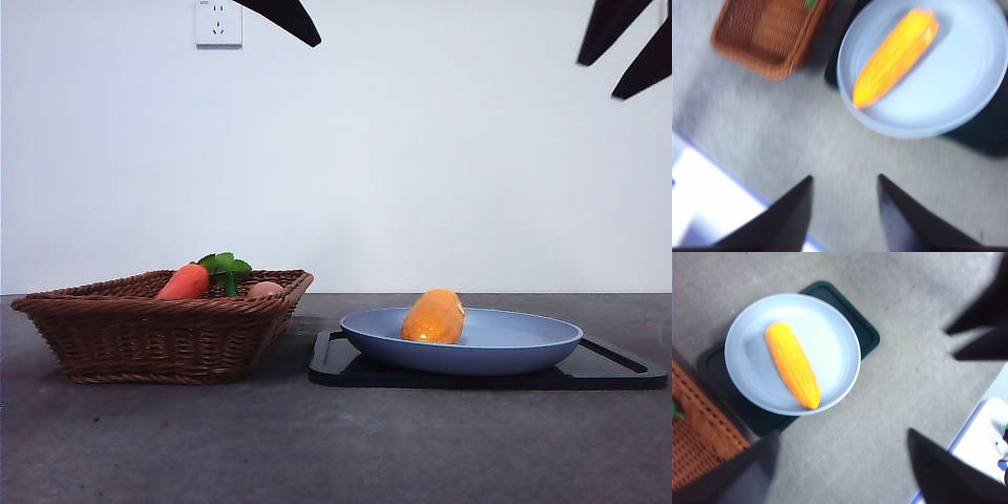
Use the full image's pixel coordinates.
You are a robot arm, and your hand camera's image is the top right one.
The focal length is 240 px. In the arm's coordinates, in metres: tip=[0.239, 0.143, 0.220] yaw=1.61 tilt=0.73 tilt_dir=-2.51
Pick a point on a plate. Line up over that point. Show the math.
Plate: at (966, 79)
Going straight down, the gripper lands at: (914, 181)
Offset right in the image ≈ 0.068 m
Offset up in the image ≈ 0.117 m
Image right, in the arm's axes = (cos(yaw), sin(yaw)) = (cos(1.61), sin(1.61)) = (-0.039, 0.999)
Image up, in the arm's axes = (-sin(yaw), cos(yaw)) = (-0.999, -0.039)
Move = offset right × image right + offset up × image up = 0.068 × (-0.039, 0.999) + 0.117 × (-0.999, -0.039) = (-0.120, 0.063) m
Target = tip + move = (0.239, 0.143) + (-0.120, 0.063) = (0.119, 0.206) m
Length of the move = √((-0.120)² + 0.063²) = 0.136 m
Lined up already (within 0.02 m)? 0.136 ≥ 0.02, so no
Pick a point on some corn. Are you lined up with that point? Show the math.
Corn: at (895, 55)
Going straight down, the gripper lands at: (914, 181)
Offset right in the image ≈ -0.003 m
Offset up in the image ≈ 0.141 m
Image right, in the arm's axes = (cos(yaw), sin(yaw)) = (cos(1.61), sin(1.61)) = (-0.039, 0.999)
Image up, in the arm's axes = (-sin(yaw), cos(yaw)) = (-0.999, -0.039)
Move = offset right × image right + offset up × image up = -0.003 × (-0.039, 0.999) + 0.141 × (-0.999, -0.039) = (-0.141, -0.008) m
Target = tip + move = (0.239, 0.143) + (-0.141, -0.008) = (0.098, 0.135) m
Length of the move = √((-0.141)² + (-0.008)²) = 0.141 m
Lined up (within 0.02 m)? 0.141 ≥ 0.02, so no
